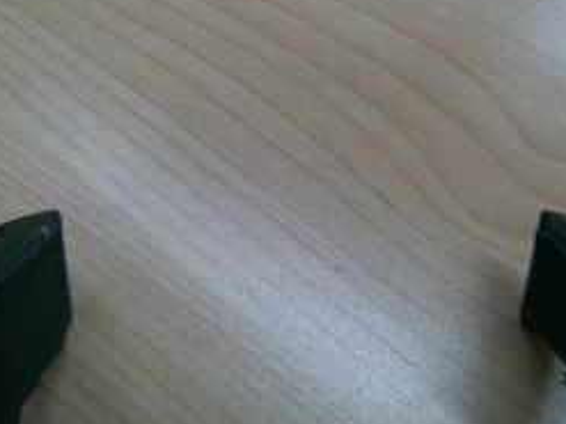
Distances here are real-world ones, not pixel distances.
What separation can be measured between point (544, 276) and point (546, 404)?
29 millimetres

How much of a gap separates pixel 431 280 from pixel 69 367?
0.074m

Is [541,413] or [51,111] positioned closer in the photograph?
[541,413]

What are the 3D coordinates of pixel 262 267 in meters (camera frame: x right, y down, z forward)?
(-0.004, 0.011, 0.104)

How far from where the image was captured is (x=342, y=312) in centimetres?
10.1

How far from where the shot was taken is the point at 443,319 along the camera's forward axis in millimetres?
101

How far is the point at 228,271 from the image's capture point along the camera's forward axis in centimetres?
10.3

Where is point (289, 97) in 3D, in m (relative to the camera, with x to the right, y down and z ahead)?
(0.001, -0.029, 0.124)

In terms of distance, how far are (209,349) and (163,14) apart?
92 millimetres

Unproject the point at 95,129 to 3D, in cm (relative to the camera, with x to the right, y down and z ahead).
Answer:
(-4.5, -2.0, 11.7)

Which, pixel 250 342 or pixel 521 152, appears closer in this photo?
pixel 250 342

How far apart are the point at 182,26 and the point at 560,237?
104 millimetres

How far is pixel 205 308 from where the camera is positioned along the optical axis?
100 mm

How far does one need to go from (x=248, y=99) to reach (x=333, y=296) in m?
0.053

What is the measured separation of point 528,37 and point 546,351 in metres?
0.084

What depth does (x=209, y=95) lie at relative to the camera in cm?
12.3

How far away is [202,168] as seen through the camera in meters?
0.114

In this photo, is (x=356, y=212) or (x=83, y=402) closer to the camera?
(x=83, y=402)

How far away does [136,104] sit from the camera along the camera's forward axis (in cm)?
12.1

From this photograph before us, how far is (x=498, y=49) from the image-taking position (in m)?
0.134

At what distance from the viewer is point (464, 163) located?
4.63 inches
